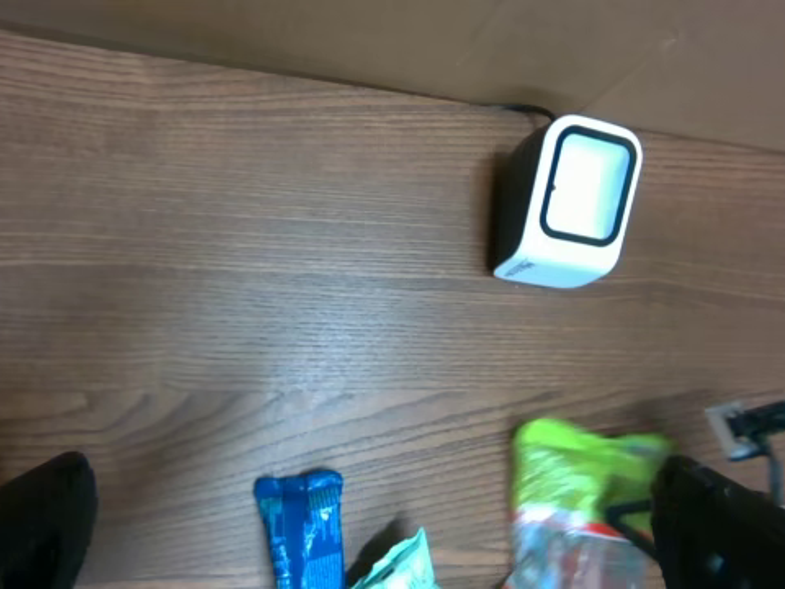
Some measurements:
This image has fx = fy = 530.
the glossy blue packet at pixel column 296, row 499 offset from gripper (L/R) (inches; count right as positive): -2
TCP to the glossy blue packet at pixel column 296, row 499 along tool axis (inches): 8
